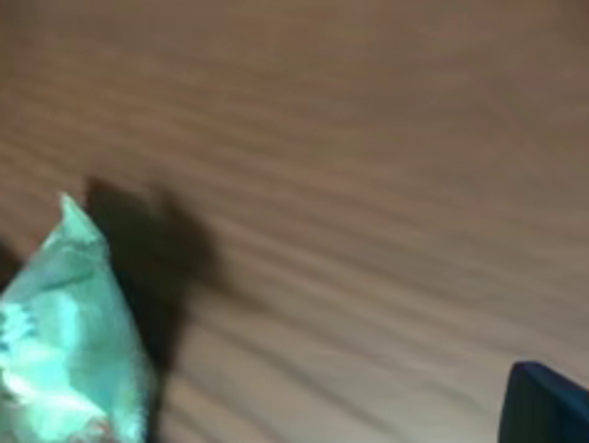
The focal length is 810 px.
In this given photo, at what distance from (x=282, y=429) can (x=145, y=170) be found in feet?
0.271

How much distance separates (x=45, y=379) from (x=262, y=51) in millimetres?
103

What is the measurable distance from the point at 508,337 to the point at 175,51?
118 mm

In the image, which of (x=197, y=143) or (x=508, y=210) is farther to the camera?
(x=197, y=143)

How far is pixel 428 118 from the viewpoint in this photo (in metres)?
0.199

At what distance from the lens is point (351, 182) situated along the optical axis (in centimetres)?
20.8

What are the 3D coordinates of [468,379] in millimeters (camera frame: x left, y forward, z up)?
(-38, 195, -35)

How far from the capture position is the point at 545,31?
0.186 metres

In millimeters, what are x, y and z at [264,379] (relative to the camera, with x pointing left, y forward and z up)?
(9, 220, -42)

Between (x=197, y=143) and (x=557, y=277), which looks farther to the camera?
(x=197, y=143)

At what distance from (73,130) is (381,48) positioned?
0.345ft

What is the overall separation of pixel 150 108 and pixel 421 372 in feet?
0.349

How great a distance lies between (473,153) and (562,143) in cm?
1.9

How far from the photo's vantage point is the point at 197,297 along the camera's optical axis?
0.754 feet

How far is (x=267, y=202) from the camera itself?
0.219 m

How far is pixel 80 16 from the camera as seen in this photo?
251mm

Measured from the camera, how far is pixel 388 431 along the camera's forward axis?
0.670 ft

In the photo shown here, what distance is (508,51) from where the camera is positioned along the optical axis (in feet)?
0.623

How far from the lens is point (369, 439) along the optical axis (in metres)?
0.207

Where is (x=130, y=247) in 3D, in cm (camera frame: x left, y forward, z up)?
(5.0, 24.1, -0.8)

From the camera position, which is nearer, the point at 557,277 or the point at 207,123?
the point at 557,277
